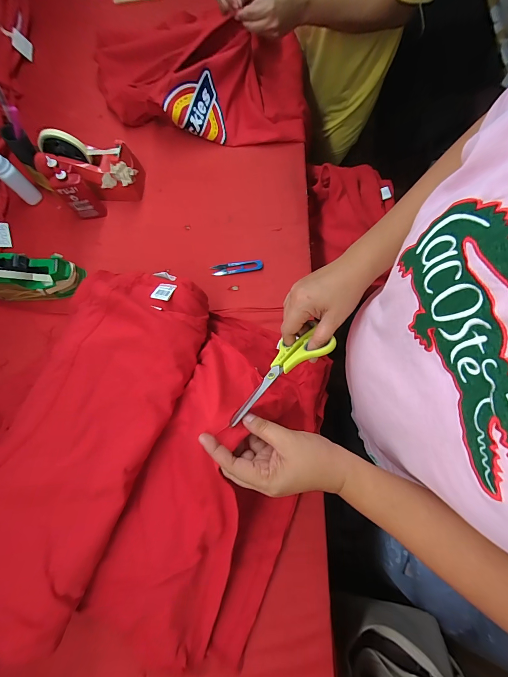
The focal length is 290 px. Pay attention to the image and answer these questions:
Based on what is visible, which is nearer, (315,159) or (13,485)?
(13,485)

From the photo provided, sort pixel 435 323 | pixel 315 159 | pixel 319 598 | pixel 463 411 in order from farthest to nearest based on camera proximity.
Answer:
pixel 315 159 → pixel 319 598 → pixel 435 323 → pixel 463 411

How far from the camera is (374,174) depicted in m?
0.757

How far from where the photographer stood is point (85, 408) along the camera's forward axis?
41.2 cm

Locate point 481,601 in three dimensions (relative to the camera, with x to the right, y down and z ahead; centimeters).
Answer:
(20.0, 23.2, 25.4)

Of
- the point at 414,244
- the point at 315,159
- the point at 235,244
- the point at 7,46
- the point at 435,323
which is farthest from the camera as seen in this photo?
the point at 315,159

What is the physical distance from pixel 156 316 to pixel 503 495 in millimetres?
417

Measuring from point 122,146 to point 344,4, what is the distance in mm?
521

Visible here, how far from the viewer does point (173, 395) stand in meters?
0.446

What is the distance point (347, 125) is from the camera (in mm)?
877

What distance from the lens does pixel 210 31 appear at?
595 millimetres

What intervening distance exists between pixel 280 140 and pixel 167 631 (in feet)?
2.992

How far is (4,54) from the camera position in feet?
2.193

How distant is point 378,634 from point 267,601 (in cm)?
32.1

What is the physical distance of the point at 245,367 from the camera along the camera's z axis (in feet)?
1.488

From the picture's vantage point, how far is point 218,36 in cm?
59.9

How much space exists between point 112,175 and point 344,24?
578 mm

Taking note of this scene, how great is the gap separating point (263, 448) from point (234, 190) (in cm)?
54.4

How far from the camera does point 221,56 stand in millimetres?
602

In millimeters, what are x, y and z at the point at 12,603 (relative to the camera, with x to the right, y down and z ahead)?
(-301, 330, 359)

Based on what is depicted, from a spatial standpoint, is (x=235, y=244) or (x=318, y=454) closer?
(x=318, y=454)

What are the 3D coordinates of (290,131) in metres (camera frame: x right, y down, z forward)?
(0.083, -0.476, 0.661)

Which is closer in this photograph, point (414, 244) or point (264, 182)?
point (414, 244)
